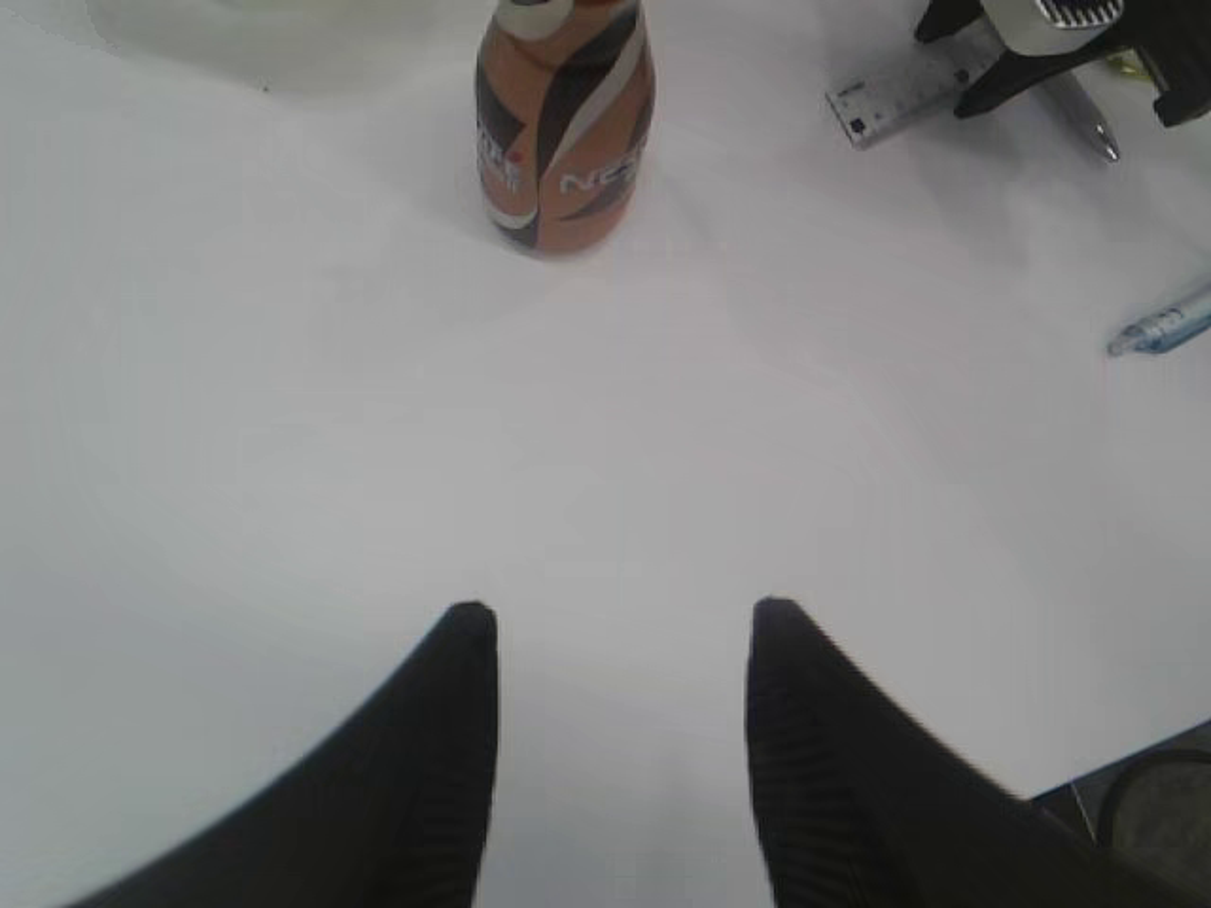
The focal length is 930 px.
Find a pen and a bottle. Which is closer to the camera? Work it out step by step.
Pen: pixel (1179, 322), depth ≈ 37.0 cm
Bottle: pixel (564, 76), depth ≈ 25.9 cm
Compare the depths: 25.9 < 37.0
Closer: bottle
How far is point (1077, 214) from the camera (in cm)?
38.8
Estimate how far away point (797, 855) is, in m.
0.095
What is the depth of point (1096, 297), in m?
0.380
